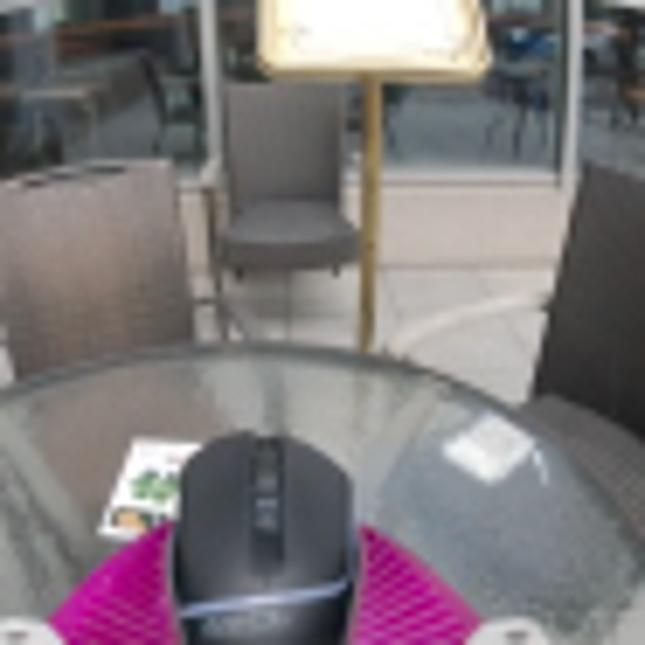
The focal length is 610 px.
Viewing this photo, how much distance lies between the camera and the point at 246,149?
100.97 inches

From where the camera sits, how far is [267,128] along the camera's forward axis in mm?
2530

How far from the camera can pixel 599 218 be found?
3.913 feet

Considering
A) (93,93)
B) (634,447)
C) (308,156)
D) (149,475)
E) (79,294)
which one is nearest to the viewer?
(149,475)

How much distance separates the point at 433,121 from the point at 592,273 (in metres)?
2.02

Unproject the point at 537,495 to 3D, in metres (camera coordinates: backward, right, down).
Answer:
(-0.612, 0.236, 0.188)

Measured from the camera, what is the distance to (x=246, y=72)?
275.9 cm

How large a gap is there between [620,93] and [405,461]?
3022 millimetres

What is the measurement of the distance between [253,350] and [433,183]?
2307 millimetres

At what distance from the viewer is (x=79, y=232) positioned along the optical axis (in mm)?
1379

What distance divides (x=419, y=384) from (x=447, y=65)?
2.017ft

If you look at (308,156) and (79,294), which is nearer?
(79,294)

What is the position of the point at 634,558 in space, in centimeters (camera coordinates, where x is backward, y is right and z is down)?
(-51.9, 32.1, 23.8)

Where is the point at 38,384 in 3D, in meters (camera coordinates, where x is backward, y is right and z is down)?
(-0.784, -0.395, 0.091)

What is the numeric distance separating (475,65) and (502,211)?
2.09 meters

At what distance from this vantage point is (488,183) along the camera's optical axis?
9.821 ft

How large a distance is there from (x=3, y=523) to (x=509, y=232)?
292.4cm

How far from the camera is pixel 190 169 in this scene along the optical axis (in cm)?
303.5

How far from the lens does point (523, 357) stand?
2.34 m

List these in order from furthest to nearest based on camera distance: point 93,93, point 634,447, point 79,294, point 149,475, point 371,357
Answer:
point 93,93 > point 79,294 > point 634,447 > point 371,357 > point 149,475

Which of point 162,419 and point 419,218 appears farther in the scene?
point 419,218

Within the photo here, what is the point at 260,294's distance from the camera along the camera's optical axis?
2776 millimetres

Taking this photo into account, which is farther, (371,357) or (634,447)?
(634,447)
